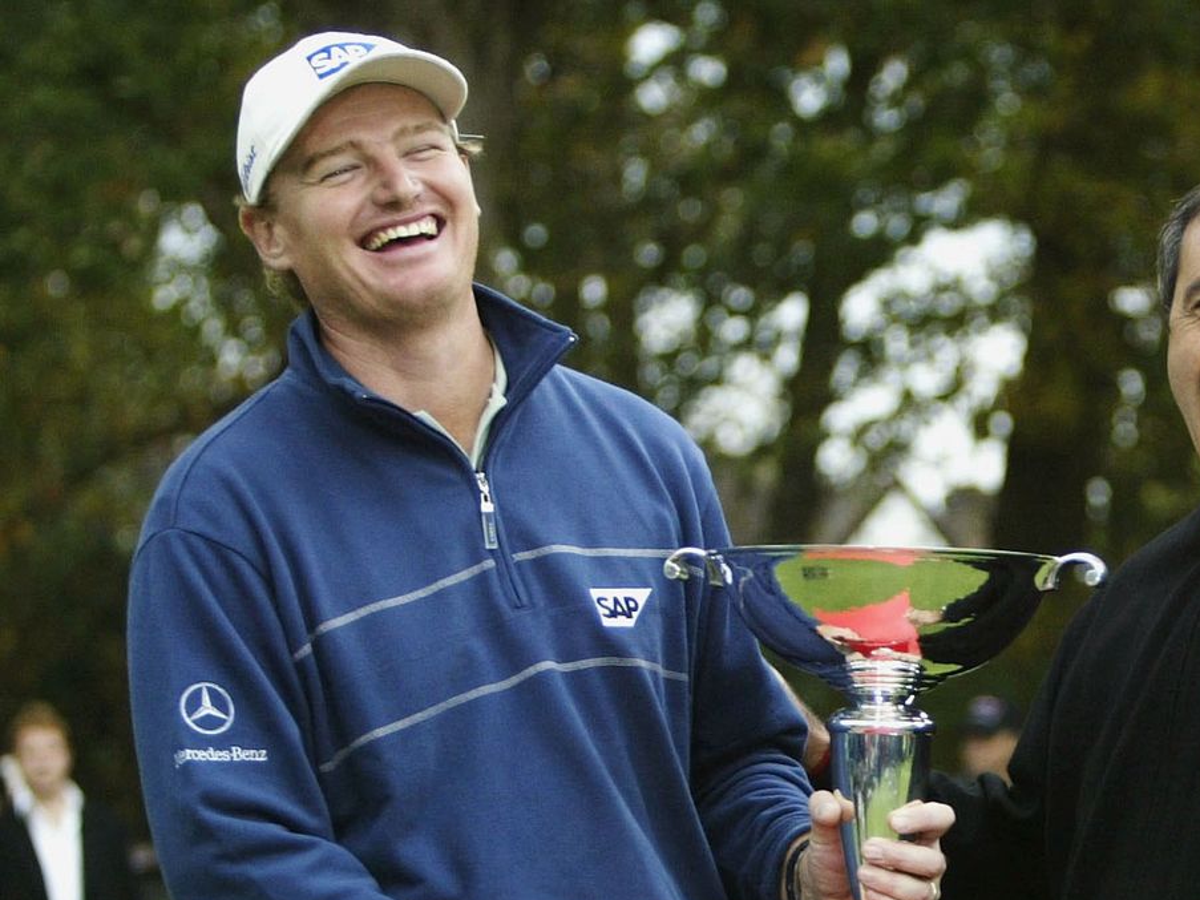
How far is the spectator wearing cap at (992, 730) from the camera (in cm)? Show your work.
Endpoints: (988, 694), (988, 773)
Physical span ≈ 33.5 cm
Span in the image = 773 - 694 = 79 px
Focal length ≈ 4680 px
Depth = focal length · physical span / span in the image = 4680 · 33.5 / 79 = 1984.6 cm
